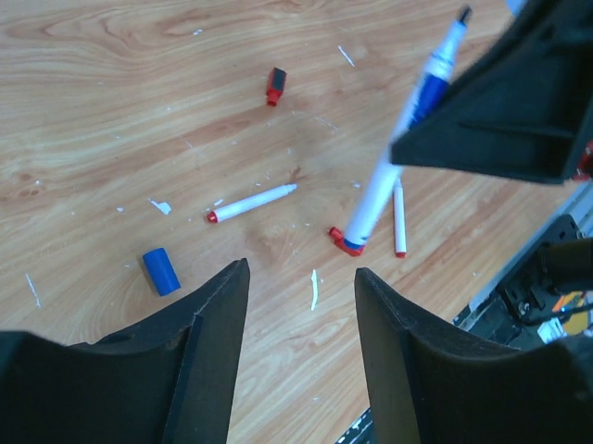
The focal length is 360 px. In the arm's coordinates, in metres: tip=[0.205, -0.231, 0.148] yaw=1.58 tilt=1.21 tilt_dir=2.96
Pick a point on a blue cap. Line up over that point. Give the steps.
Blue cap: pixel (162, 270)
Going straight down, the gripper lands at: (219, 297)
Error right in the picture ≈ -0.043 m
Error up in the picture ≈ 0.014 m
Picture right, in the arm's axes = (cos(yaw), sin(yaw)) = (cos(1.58), sin(1.58)) = (-0.009, 1.000)
Picture up, in the arm's axes = (-sin(yaw), cos(yaw)) = (-1.000, -0.009)
Move = error right · picture right + error up · picture up = -0.043 · (-0.009, 1.000) + 0.014 · (-1.000, -0.009) = (-0.014, -0.043) m
New position = tip + move = (0.205, -0.231) + (-0.014, -0.043) = (0.191, -0.274) m
Length of the move = √((-0.014)² + (-0.043)²) = 0.045 m
Lined up before moving (within 0.02 m)? 0.045 ≥ 0.02, so no
